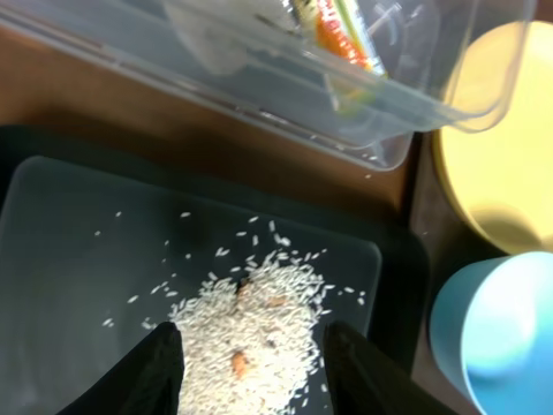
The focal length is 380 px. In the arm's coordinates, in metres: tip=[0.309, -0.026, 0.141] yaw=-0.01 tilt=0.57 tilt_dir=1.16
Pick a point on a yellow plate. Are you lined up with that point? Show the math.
Yellow plate: at (527, 172)
Where the gripper would land: (191, 275)
Offset right in the picture ~ 0.266 m
Offset up in the picture ~ 0.078 m
Picture right, in the arm's axes = (cos(yaw), sin(yaw)) = (cos(-0.01), sin(-0.01)) = (1.000, -0.010)
Picture up, in the arm's axes = (-sin(yaw), cos(yaw)) = (0.010, 1.000)
Move = offset right * picture right + offset up * picture up = 0.266 * (1.000, -0.010) + 0.078 * (0.010, 1.000) = (0.267, 0.075) m
Target = tip + move = (0.309, -0.026) + (0.267, 0.075) = (0.576, 0.049) m
Distance to move = sqrt(0.267**2 + 0.075**2) = 0.277 m
Lined up (within 0.02 m)? 0.277 >= 0.02, so no
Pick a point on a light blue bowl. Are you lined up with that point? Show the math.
Light blue bowl: at (521, 322)
Where the gripper would land: (191, 275)
Offset right in the picture ~ 0.253 m
Offset up in the picture ~ -0.040 m
Picture right, in the arm's axes = (cos(yaw), sin(yaw)) = (cos(-0.01), sin(-0.01)) = (1.000, -0.010)
Picture up, in the arm's axes = (-sin(yaw), cos(yaw)) = (0.010, 1.000)
Move = offset right * picture right + offset up * picture up = 0.253 * (1.000, -0.010) + (-0.040) * (0.010, 1.000) = (0.253, -0.043) m
Target = tip + move = (0.309, -0.026) + (0.253, -0.043) = (0.562, -0.069) m
Distance to move = sqrt(0.253**2 + (-0.043)**2) = 0.257 m
Lined up (within 0.02 m)? 0.257 >= 0.02, so no
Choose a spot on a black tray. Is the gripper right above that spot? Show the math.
Black tray: at (43, 186)
Where the gripper would land: (191, 275)
Offset right in the picture ~ -0.089 m
Offset up in the picture ~ 0.054 m
Picture right, in the arm's axes = (cos(yaw), sin(yaw)) = (cos(-0.01), sin(-0.01)) = (1.000, -0.010)
Picture up, in the arm's axes = (-sin(yaw), cos(yaw)) = (0.010, 1.000)
Move = offset right * picture right + offset up * picture up = -0.089 * (1.000, -0.010) + 0.054 * (0.010, 1.000) = (-0.088, 0.055) m
Target = tip + move = (0.309, -0.026) + (-0.088, 0.055) = (0.221, 0.029) m
Distance to move = sqrt((-0.088)**2 + 0.055**2) = 0.104 m
Lined up (within 0.02 m)? 0.104 >= 0.02, so no
